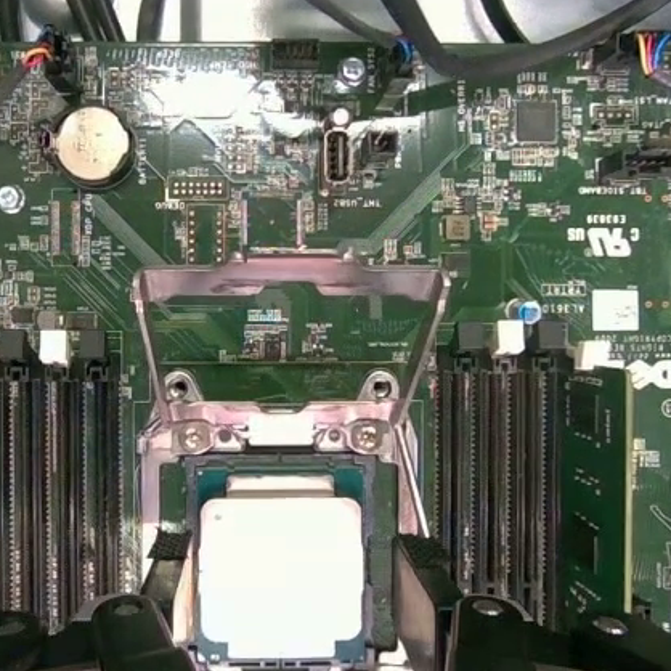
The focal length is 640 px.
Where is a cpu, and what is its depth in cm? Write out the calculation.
Position in the image: (283, 577)
Edge pixels: (280, 498), (280, 658)
Size in the image = 658 − 498 = 160 px
True size ≈ 4.4 cm
Distance = focal length × true size ÷ size in the image = 640 × 4.4 ÷ 160 = 17.6 cm
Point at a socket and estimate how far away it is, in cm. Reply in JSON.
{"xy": [278, 461], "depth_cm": 17.3}
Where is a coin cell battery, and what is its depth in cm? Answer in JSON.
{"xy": [92, 143], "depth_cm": 17.2}
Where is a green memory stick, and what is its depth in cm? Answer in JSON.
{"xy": [591, 482], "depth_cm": 16.0}
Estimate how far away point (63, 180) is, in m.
0.178
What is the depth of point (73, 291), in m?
0.178
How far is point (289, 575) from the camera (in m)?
0.170
